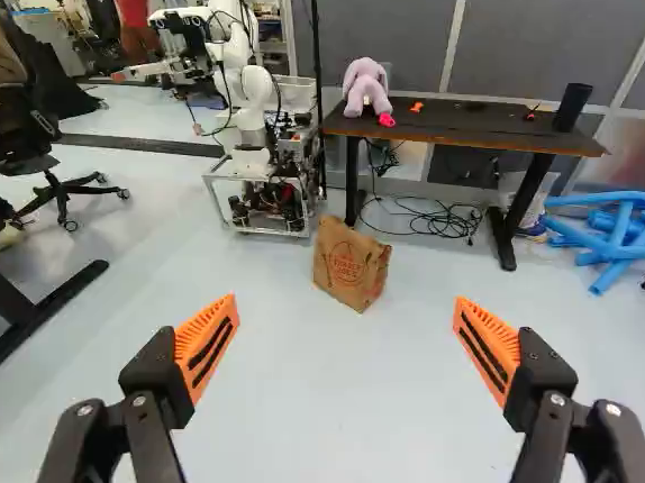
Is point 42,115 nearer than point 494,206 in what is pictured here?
Yes

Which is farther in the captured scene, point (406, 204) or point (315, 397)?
point (406, 204)

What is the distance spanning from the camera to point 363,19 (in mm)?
1386

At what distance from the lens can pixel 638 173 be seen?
4.532ft

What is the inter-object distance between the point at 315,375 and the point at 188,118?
3.495m

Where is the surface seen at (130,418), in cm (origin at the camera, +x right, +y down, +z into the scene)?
(-7.1, 6.6, 10.3)

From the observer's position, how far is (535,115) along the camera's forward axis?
117.3cm

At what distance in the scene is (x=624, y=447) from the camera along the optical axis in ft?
0.247

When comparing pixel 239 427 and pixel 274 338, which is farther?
pixel 274 338

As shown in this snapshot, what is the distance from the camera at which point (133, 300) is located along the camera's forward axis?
4.298 ft

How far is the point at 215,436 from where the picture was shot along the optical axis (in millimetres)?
852

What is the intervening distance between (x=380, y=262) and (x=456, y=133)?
23.71 inches

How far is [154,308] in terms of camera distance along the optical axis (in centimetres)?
126.7

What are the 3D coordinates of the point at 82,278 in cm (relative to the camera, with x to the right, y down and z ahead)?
(-117.1, 18.1, 139.6)

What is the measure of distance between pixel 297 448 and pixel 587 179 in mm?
2089

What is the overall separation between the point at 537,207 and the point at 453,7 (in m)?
1.093

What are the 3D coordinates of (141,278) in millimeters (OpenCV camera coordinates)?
(-907, 185, 1419)

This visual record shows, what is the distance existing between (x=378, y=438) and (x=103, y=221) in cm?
200.9

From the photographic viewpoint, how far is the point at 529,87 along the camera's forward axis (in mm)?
1307

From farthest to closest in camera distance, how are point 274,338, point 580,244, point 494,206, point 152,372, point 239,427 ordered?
point 494,206 → point 580,244 → point 274,338 → point 239,427 → point 152,372

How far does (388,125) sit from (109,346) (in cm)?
144.6

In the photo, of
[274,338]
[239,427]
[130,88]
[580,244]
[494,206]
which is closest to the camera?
[239,427]

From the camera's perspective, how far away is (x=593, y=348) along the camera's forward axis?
0.952 metres
